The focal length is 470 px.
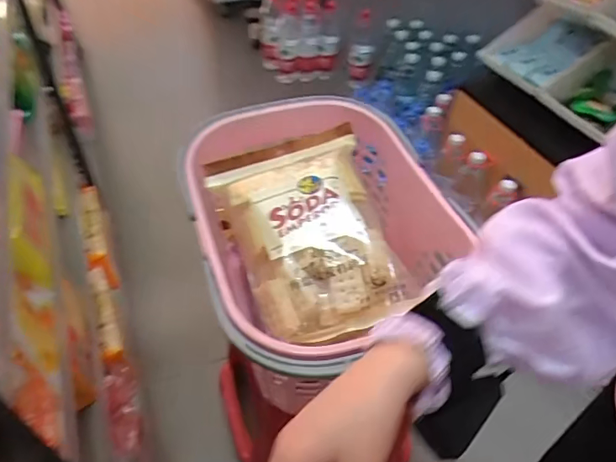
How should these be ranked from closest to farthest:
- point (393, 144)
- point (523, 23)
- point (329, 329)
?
point (329, 329) → point (393, 144) → point (523, 23)

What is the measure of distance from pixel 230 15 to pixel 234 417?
6.601 feet

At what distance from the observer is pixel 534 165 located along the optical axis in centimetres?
137.4

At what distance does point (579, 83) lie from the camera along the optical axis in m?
1.24

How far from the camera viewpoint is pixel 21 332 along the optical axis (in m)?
0.50

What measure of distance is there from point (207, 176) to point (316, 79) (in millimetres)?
2036

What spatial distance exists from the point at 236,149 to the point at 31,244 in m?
0.33

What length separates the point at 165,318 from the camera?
1.44 meters

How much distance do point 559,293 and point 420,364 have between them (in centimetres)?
9.5

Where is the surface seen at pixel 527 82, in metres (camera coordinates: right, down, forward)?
(0.628, -0.425, 1.355)

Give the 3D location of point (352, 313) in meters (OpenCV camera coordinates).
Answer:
(0.047, 0.088, 0.505)

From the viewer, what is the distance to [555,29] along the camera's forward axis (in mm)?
1407

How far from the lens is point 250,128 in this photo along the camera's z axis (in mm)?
717

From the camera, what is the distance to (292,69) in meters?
2.28

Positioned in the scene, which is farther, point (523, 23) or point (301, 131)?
point (523, 23)

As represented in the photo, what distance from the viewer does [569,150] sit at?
1522 mm

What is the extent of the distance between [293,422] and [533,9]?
1.51 meters

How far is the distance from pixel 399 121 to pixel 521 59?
1.409ft

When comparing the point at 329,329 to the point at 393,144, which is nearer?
the point at 329,329

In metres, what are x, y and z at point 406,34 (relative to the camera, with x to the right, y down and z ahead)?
(0.435, -0.871, 2.094)

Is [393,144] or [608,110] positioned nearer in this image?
[393,144]

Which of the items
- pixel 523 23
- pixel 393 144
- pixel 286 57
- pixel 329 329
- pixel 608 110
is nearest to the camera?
pixel 329 329

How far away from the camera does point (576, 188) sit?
321 millimetres
